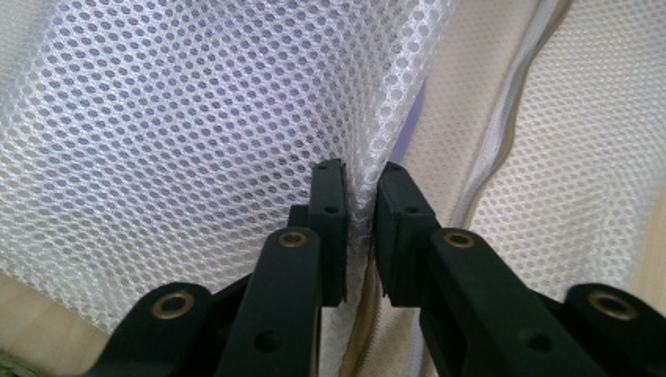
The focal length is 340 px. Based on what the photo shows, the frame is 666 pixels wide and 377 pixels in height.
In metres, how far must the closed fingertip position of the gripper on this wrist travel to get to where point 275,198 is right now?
0.04

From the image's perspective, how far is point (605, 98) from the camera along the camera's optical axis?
0.547 ft

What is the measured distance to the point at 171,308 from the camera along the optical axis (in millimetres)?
61

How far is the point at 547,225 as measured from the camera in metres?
0.14

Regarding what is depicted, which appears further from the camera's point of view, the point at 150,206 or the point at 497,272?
the point at 150,206

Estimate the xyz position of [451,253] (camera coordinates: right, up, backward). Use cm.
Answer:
(2.4, -1.3, -6.8)

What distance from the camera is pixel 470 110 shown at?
0.547 feet

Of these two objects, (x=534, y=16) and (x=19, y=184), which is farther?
(x=534, y=16)

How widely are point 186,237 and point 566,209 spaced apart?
164mm

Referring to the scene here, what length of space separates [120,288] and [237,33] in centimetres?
11.0

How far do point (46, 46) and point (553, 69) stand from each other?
226 millimetres

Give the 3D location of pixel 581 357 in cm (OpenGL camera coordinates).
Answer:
(3.4, -2.3, -4.6)

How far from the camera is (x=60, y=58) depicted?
12.8cm

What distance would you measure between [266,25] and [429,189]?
0.318 ft

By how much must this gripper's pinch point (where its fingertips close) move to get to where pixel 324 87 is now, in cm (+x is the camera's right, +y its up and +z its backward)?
(-0.8, 3.4, -2.1)

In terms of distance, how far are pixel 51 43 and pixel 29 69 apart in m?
0.02

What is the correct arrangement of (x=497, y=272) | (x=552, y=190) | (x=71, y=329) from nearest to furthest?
(x=497, y=272), (x=71, y=329), (x=552, y=190)

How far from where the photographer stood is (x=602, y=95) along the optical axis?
0.550ft

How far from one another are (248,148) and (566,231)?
137mm

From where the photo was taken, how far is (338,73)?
124 mm

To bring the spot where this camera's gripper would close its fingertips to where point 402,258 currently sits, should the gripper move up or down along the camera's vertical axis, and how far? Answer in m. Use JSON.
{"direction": "down", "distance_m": 0.021}

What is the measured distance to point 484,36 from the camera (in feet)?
0.58

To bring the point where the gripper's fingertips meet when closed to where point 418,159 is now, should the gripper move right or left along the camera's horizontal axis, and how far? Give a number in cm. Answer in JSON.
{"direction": "right", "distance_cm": 3.5}

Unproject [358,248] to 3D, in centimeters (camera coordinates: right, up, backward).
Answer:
(0.8, -1.8, -10.2)

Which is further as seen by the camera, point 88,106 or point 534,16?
point 534,16

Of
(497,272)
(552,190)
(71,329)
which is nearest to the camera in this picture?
(497,272)

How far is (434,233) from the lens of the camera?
75 mm
